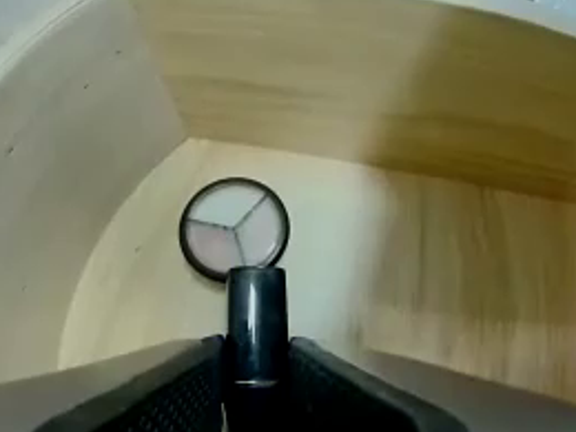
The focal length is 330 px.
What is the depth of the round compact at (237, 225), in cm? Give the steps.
True size ≈ 5.0 cm
Endpoints: (180, 246), (284, 208)
Size in pixels = sqrt((284 - 180)^2 + (246 - 208)^2) = 111 px
Depth = focal length * true size / size in pixels = 330 * 5.0 / 111 = 14.9 cm
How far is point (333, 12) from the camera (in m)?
0.100
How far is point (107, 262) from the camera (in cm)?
15.7
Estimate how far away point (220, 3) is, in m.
0.105
